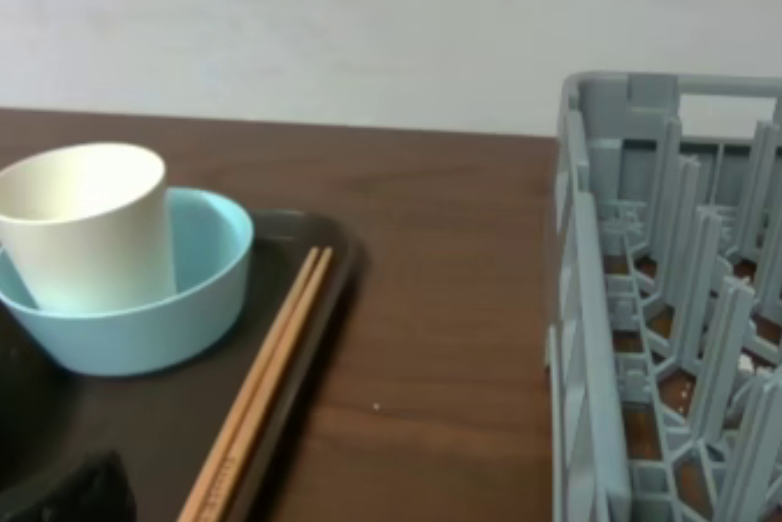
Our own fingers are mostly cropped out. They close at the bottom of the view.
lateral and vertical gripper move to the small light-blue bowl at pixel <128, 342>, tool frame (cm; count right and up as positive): (-16.7, -11.7)
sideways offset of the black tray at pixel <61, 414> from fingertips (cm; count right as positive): -19.3
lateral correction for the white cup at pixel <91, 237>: left
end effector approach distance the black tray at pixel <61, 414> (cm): 19.7
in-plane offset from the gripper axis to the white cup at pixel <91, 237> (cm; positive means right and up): (-17.0, -6.2)
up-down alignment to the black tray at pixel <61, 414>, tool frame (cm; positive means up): -14.1
